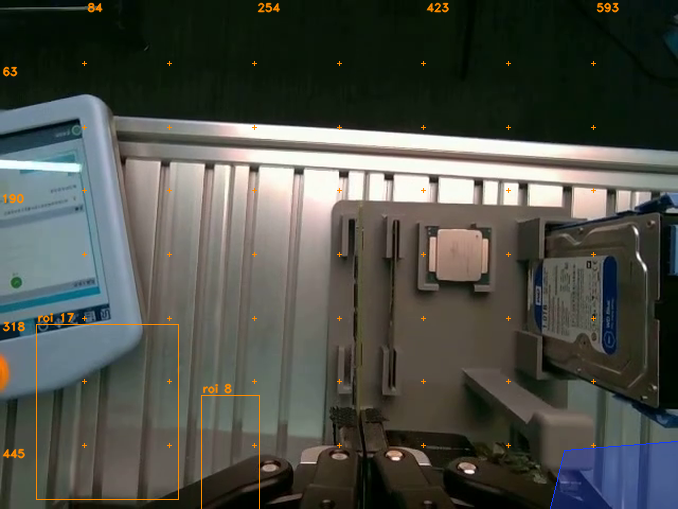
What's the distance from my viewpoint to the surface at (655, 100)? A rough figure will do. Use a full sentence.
The distance from the camera to the surface at (655, 100) comes out to 124 centimeters.

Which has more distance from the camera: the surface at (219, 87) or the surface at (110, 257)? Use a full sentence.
Of the surface at (110, 257) and the surface at (219, 87), the one with the larger depth is the surface at (219, 87).

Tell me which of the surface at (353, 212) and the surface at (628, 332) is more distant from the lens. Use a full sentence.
When the surface at (353, 212) and the surface at (628, 332) are compared by camera distance, the farther is the surface at (353, 212).

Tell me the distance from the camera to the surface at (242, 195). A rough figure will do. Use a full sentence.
Seen from the camera, the surface at (242, 195) lies at a depth of 37 centimeters.

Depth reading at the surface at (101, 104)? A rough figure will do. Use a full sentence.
The camera is separated from the surface at (101, 104) by 33 centimeters.

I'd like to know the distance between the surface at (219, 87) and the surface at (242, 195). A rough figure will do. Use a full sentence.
Taking depth into account, the surface at (219, 87) and the surface at (242, 195) are 99 centimeters apart.

